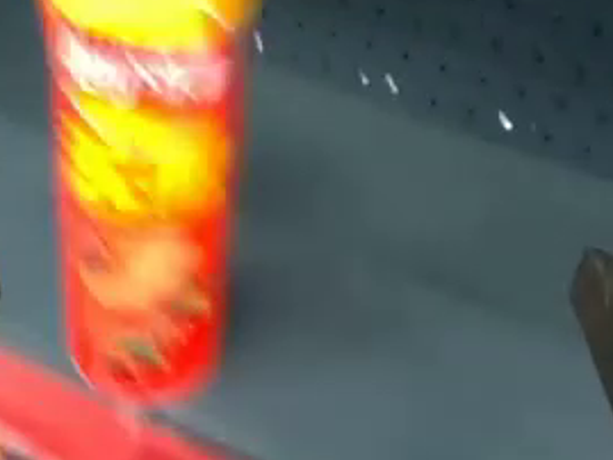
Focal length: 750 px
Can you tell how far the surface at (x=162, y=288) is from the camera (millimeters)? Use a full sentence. Relative to the camera, the surface at (x=162, y=288) sits at a depth of 240 millimeters.
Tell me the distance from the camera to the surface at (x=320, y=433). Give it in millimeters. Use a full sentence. The range from the camera to the surface at (x=320, y=433) is 308 millimeters.
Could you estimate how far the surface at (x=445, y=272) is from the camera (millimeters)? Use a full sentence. The camera sees the surface at (x=445, y=272) at a depth of 407 millimeters.
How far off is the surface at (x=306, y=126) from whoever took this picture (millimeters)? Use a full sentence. Measured from the camera, the surface at (x=306, y=126) is 492 millimeters away.
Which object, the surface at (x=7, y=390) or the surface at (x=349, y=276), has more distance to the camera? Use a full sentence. As for the surface at (x=7, y=390) and the surface at (x=349, y=276), the farther away is the surface at (x=349, y=276).
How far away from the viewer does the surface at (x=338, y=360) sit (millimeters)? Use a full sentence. The z-distance from the camera to the surface at (x=338, y=360) is 342 millimeters.
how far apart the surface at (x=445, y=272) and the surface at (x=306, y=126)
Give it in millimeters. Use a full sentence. Between the surface at (x=445, y=272) and the surface at (x=306, y=126), the distance is 142 millimeters.
